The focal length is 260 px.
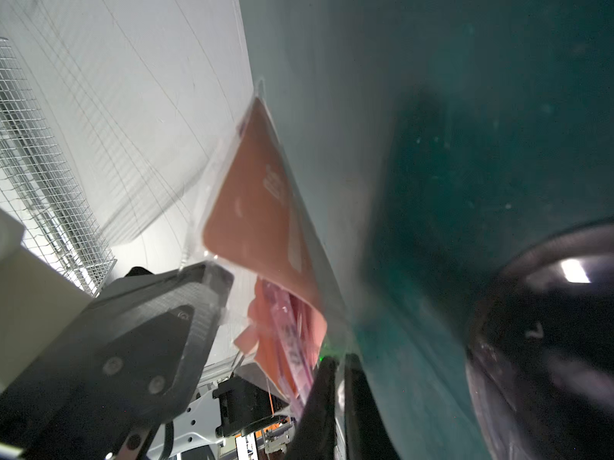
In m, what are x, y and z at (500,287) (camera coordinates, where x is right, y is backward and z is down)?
(0.052, -0.065, 0.014)

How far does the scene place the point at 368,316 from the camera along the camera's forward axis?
15.7cm

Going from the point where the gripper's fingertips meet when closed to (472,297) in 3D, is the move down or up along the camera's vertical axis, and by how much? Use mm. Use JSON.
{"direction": "up", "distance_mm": 31}

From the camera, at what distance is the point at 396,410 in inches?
5.70

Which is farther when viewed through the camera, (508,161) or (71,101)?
(71,101)

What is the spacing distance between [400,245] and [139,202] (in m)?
0.572

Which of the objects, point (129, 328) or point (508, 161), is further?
point (129, 328)

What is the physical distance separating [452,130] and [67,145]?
612mm

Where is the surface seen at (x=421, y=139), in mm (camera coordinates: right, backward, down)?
(39, -84, -29)

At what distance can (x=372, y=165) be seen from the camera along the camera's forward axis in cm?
11.9

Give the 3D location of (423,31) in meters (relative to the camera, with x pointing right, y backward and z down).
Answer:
(0.036, -0.075, -0.057)

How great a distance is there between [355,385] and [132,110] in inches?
22.08

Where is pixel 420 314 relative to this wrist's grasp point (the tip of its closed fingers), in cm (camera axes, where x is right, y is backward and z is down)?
(3.4, -0.9, -1.7)

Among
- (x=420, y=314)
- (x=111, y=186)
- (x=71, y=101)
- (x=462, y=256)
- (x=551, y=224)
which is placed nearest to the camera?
(x=551, y=224)

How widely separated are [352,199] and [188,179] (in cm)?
48.3

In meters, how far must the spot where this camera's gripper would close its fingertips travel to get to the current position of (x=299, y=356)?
0.038

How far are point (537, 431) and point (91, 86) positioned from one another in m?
0.623

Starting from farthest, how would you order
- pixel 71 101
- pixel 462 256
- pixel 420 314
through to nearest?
pixel 71 101 → pixel 420 314 → pixel 462 256

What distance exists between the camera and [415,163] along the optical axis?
0.089 m

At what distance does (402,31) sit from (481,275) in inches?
3.09

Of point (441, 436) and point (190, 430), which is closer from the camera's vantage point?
point (441, 436)

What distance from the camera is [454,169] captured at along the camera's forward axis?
0.240 ft

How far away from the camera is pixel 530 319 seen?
0.058 meters

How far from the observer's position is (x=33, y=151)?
0.460 meters

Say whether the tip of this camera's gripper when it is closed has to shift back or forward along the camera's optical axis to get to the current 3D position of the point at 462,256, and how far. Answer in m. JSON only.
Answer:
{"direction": "back", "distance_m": 0.018}

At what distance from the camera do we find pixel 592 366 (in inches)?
1.87

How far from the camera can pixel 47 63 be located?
1.407 feet
